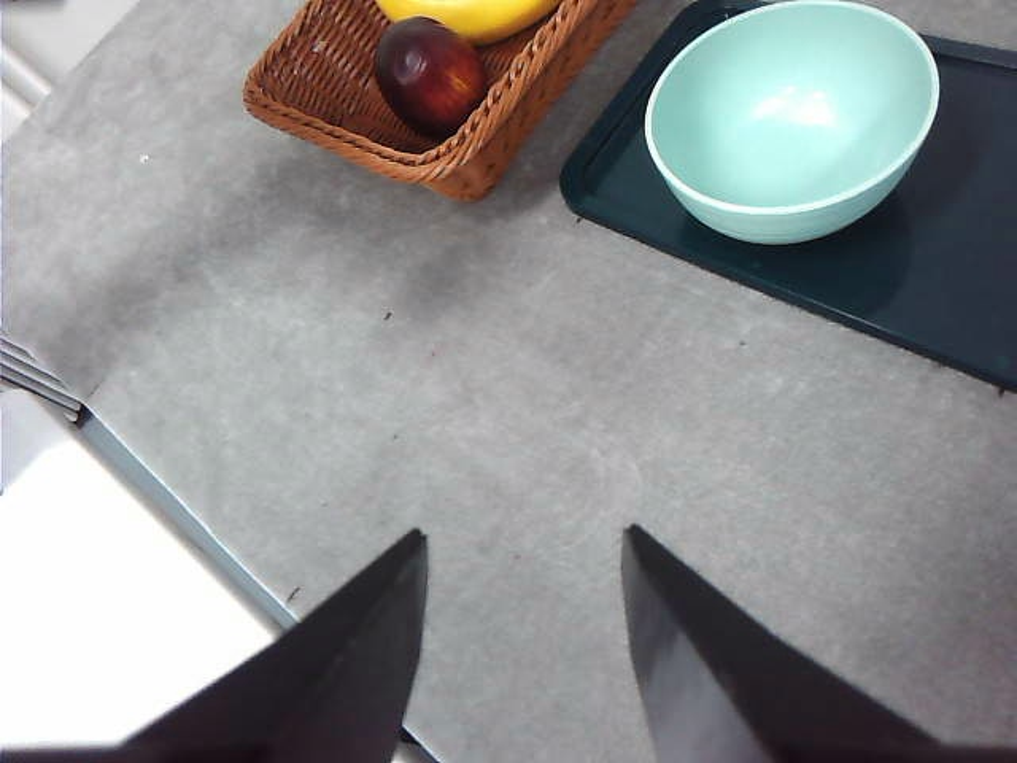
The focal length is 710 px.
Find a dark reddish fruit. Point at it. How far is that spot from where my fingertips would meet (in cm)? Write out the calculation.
Where the fingertips would meet: pixel (526, 551), depth ≈ 12.3 cm
Dark reddish fruit: pixel (429, 72), depth ≈ 39.8 cm
Forward = object depth − fingertip depth = 39.8 − 12.3 = 27.5 cm
Right of the fingertips ≈ -5.2 cm
Down from the fingertips ≈ -20.0 cm
Straight-line distance = √(forward² + right² + down²) = √(27.5² + (-5.2)² + (-20.0)²) = 34.4 cm
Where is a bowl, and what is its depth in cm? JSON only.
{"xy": [792, 115], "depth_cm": 36.4}
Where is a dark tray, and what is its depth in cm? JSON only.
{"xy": [919, 277], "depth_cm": 31.7}
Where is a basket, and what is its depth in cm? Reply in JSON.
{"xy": [309, 86], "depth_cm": 47.0}
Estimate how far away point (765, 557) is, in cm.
29.1
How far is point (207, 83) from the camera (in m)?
0.577
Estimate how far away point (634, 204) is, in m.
0.386
